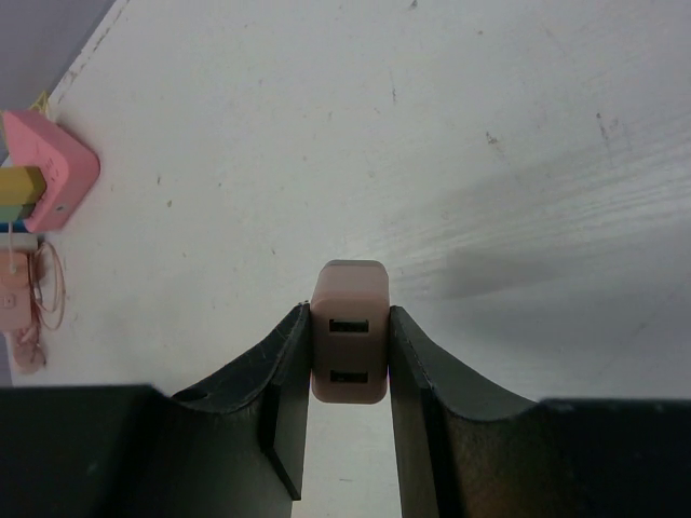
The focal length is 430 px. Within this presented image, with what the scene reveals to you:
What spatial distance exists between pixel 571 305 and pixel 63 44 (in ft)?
1.855

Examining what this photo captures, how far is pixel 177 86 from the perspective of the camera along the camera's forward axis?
1.092ft

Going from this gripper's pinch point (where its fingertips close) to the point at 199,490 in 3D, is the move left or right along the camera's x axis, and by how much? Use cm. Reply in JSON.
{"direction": "left", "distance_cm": 1.8}

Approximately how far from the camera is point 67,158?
0.407 metres

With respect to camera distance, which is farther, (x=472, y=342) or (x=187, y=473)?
(x=472, y=342)

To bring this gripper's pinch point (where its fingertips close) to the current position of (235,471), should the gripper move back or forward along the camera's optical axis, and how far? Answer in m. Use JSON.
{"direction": "back", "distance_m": 0.090}

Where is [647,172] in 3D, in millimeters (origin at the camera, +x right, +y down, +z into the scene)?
(107, -34, 153)

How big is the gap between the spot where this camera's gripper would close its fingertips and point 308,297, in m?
0.115

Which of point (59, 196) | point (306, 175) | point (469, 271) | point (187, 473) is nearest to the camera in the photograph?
point (187, 473)

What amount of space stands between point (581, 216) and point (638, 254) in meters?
0.024

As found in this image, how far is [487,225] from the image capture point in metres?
0.191

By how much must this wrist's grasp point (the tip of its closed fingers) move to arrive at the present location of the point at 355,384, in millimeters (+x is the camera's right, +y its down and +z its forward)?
(2, 22, -8)

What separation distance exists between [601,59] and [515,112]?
3.5cm

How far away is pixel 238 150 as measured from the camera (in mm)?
292

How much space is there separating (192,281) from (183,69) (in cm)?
16.5

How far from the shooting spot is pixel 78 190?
437mm

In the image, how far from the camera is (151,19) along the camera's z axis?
1.146 ft

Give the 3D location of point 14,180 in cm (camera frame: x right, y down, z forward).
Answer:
(-33.7, -8.4, 41.6)

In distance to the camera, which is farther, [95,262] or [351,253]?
[95,262]

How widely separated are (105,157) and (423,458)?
460 mm

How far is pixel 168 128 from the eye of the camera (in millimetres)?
344

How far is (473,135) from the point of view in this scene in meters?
0.191

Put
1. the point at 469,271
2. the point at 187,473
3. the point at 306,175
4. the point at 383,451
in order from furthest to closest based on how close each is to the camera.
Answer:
the point at 306,175 > the point at 383,451 > the point at 469,271 > the point at 187,473

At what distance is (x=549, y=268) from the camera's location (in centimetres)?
17.6

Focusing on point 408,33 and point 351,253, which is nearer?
point 408,33

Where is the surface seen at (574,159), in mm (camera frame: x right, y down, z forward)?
(88, -42, 167)
